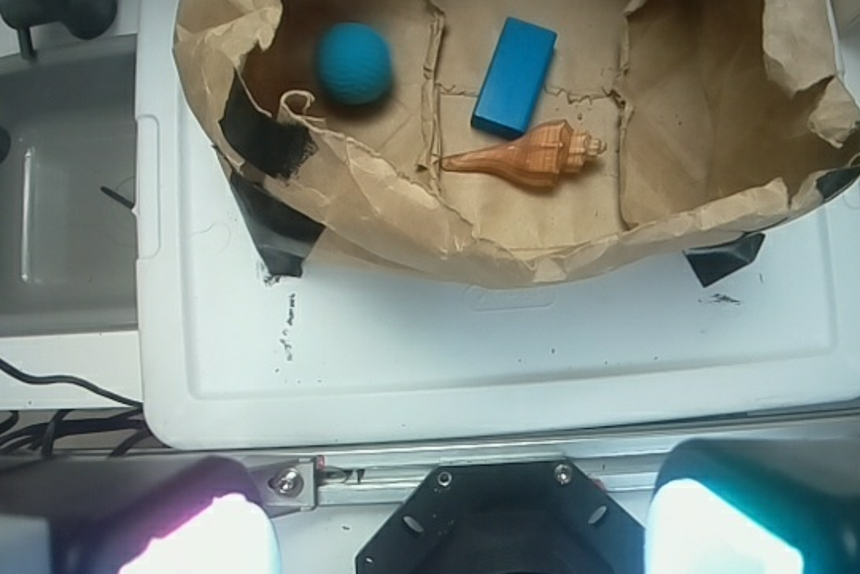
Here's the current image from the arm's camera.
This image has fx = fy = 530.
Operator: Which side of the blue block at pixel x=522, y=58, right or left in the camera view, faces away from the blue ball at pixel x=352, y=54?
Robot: right
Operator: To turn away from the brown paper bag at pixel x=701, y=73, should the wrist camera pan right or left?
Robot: left
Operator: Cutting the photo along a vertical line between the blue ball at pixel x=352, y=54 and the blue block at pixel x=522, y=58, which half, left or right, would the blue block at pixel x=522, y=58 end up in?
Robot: right
